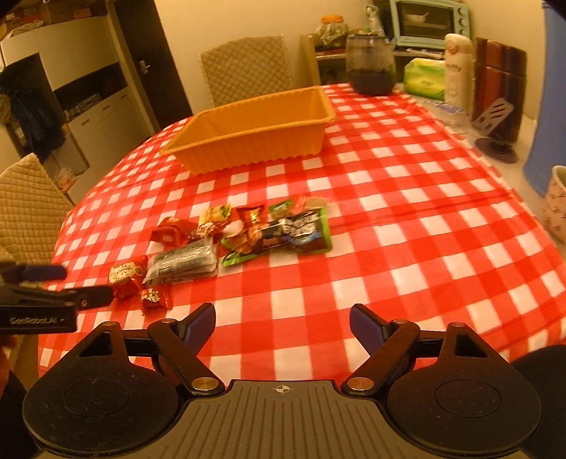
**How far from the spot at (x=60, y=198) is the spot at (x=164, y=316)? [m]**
1.041 m

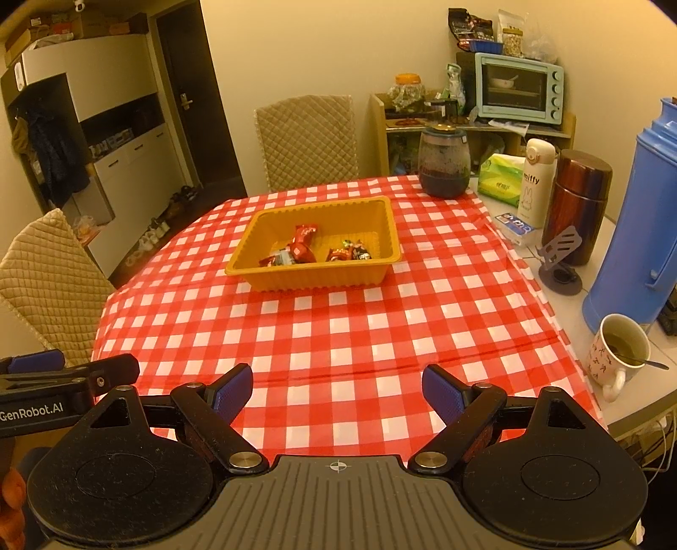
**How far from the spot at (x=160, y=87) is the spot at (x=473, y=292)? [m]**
3.421 m

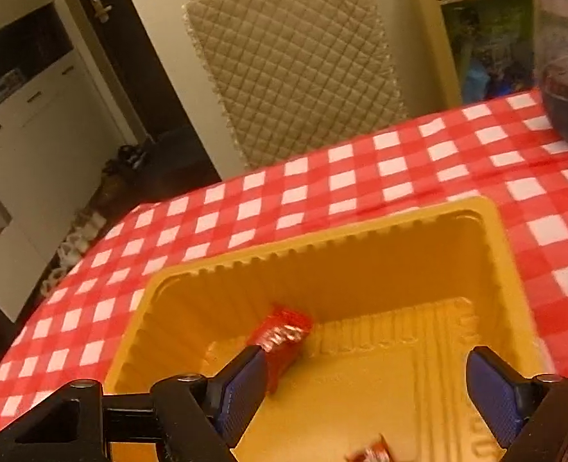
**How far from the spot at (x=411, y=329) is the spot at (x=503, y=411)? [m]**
0.230 m

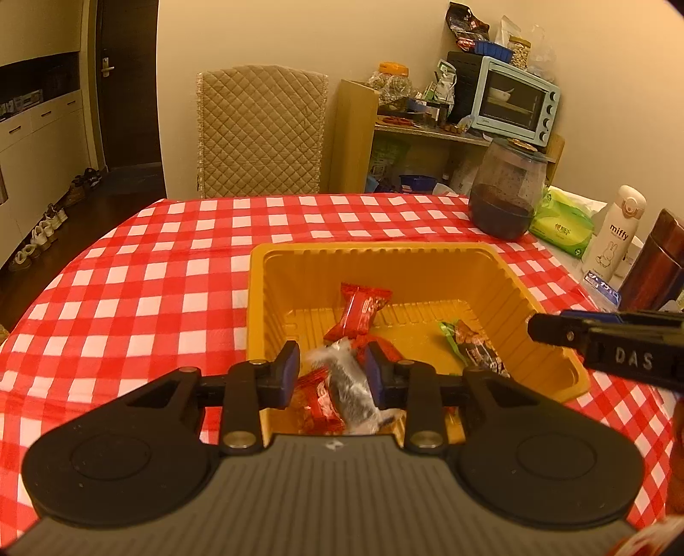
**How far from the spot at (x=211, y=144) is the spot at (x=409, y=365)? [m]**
1.027 m

